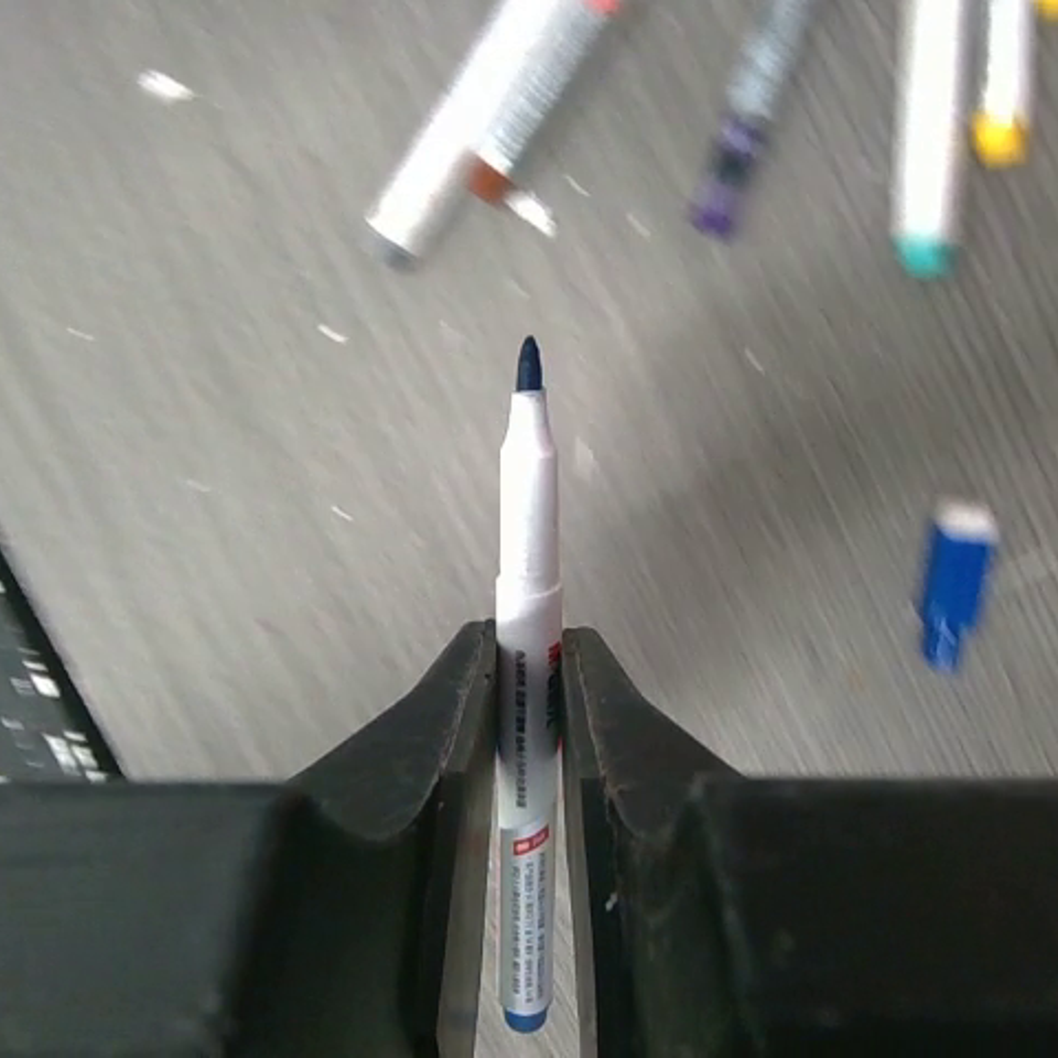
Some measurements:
Query: How far away does the white pen at (933, 252) sit from the point where this was shot, in m? Format: JSON
Result: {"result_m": 0.197}
Query: Along its longest axis, how long is the blue cap at (962, 530), in m? Format: JSON
Result: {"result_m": 0.041}
Query: I want to know how far the yellow cap at (1001, 142) is from the camera. In m, please. Format: JSON
Result: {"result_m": 0.191}
Query: How far is the blue cap at (962, 530) from me, looking through this camera, in m? Format: JSON
Result: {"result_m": 0.207}
